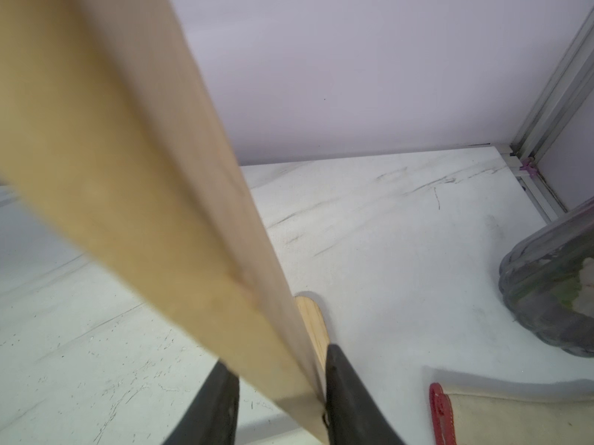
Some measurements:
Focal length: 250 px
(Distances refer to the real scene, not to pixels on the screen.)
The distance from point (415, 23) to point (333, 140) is 6.7 inches.
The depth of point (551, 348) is 9.6 inches.
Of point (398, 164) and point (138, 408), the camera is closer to point (138, 408).
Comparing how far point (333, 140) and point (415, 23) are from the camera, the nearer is point (415, 23).
